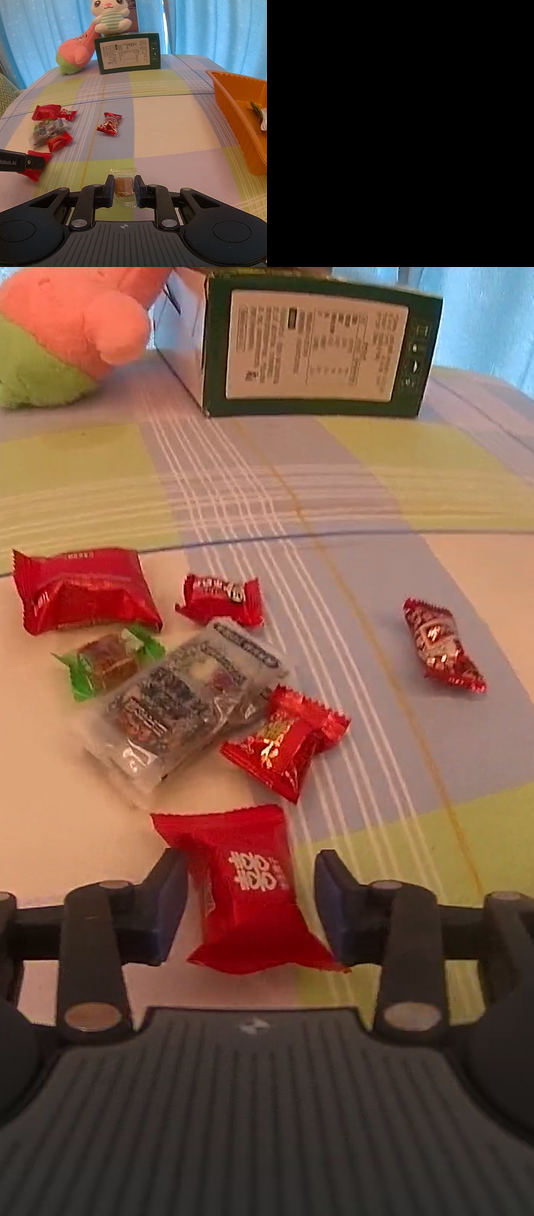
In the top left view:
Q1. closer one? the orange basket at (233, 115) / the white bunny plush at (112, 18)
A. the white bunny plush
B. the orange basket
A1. B

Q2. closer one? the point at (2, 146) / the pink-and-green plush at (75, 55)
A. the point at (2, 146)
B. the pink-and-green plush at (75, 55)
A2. A

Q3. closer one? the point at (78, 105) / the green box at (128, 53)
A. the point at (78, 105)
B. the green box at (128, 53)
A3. A

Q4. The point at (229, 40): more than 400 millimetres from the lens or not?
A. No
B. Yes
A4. B

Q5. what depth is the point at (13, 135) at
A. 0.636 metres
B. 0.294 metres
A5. B

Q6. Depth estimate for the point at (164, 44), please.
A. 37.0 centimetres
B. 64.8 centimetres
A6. B

